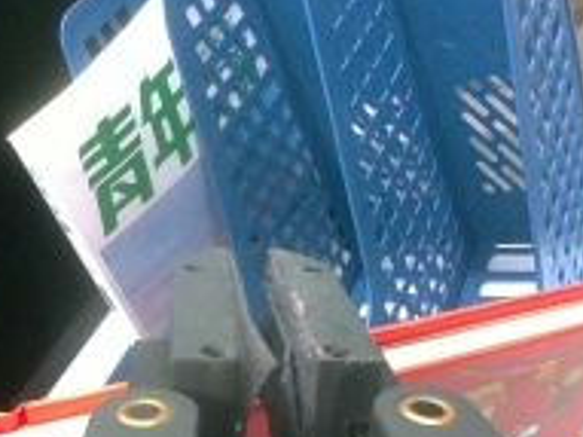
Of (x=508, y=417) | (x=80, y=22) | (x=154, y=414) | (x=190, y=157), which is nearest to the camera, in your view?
(x=154, y=414)

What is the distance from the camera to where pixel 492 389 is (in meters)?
0.167

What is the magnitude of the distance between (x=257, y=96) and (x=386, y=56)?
0.272 ft

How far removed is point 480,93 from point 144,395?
38.2 cm

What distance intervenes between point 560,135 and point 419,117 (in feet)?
0.299

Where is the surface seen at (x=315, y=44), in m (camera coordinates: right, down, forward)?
(0.010, -0.081, 0.321)

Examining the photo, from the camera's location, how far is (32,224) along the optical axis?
1.416m

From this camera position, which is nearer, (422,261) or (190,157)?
(190,157)

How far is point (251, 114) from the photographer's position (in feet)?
1.377

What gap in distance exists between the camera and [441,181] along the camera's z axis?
452 millimetres

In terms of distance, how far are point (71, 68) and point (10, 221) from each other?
1080 mm

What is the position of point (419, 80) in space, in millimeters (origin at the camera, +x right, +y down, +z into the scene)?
(75, -82, 423)

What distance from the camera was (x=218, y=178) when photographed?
384mm

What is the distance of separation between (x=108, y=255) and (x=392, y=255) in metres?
0.158

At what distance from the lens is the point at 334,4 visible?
1.106 ft

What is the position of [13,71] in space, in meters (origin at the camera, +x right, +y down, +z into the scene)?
(-0.594, -0.315, 1.366)

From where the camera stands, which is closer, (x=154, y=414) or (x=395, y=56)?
(x=154, y=414)

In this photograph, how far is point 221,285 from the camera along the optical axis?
10.7 centimetres

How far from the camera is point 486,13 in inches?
15.21

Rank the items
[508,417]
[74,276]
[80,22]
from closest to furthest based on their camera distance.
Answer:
[508,417], [80,22], [74,276]

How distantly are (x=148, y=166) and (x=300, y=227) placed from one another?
0.141 m

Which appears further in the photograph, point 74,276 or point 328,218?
point 74,276

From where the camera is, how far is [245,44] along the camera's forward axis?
0.414 meters
